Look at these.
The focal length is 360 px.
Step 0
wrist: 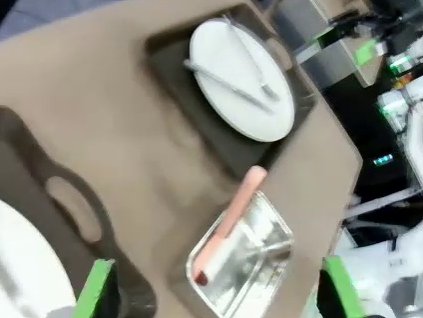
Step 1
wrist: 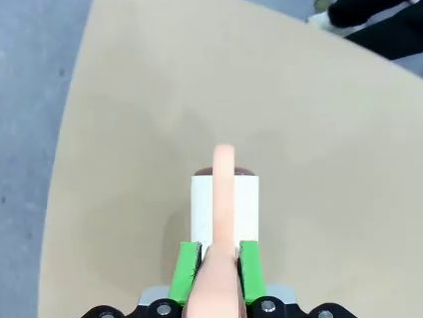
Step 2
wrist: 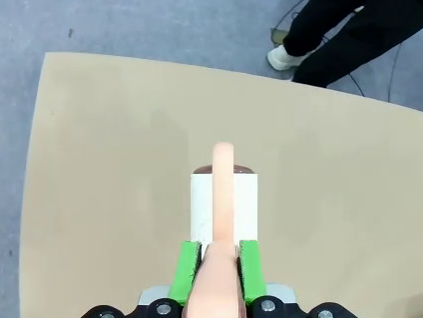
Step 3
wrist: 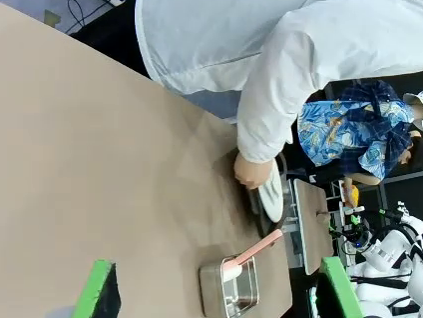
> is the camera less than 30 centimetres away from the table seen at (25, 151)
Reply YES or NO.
NO
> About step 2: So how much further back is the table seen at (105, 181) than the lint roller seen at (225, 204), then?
around 22.1 centimetres
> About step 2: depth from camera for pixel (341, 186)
around 48.0 centimetres
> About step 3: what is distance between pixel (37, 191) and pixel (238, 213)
around 60.5 centimetres
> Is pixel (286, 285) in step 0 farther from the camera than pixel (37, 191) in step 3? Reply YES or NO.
YES
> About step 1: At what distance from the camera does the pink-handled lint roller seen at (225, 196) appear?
around 16.9 centimetres
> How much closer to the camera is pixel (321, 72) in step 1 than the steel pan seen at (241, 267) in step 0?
16.5 centimetres
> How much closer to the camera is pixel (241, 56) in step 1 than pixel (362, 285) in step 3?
158.6 centimetres
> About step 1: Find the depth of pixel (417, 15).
around 86.7 centimetres
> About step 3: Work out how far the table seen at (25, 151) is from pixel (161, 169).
around 29.0 centimetres
